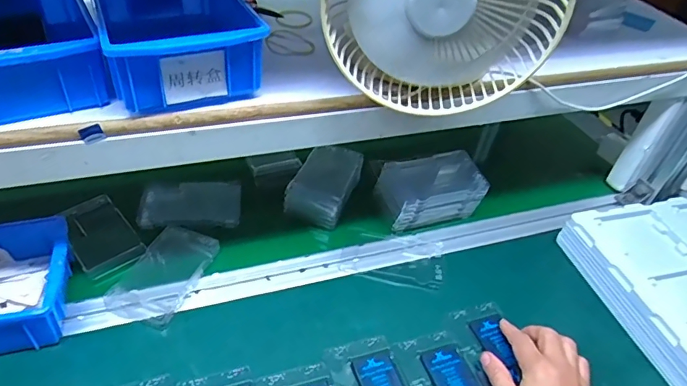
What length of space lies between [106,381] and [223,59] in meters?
0.323

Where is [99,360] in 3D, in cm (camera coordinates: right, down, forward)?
(-24.2, 16.5, 46.9)

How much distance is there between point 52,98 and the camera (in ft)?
1.258

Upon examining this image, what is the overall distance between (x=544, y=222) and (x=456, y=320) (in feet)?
0.778

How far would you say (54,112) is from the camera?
1.282 ft

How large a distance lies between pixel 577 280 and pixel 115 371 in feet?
1.802

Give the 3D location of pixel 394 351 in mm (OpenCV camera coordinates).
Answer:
(54, 169, 518)

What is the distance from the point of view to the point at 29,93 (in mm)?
372

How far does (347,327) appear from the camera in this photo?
21.12 inches

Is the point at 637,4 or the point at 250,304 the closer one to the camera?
the point at 250,304

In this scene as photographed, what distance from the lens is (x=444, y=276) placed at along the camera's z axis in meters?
0.593

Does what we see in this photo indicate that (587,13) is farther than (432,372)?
Yes

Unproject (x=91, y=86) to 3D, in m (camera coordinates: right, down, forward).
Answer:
(-0.211, -0.089, 0.392)

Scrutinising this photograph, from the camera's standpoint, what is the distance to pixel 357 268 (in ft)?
1.950

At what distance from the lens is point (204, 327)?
20.20 inches

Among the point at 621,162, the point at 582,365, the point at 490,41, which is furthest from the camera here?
the point at 621,162

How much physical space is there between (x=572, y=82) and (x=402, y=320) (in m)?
0.334

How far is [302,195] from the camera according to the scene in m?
0.633

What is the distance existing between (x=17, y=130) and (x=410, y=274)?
43.3 cm

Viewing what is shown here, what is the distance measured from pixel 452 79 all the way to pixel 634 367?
1.225 feet

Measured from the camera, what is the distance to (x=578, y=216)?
0.639 meters

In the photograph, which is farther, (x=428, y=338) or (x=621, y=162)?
(x=621, y=162)

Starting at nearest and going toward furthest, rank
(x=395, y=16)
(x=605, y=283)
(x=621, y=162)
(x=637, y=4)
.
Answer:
(x=395, y=16), (x=605, y=283), (x=637, y=4), (x=621, y=162)
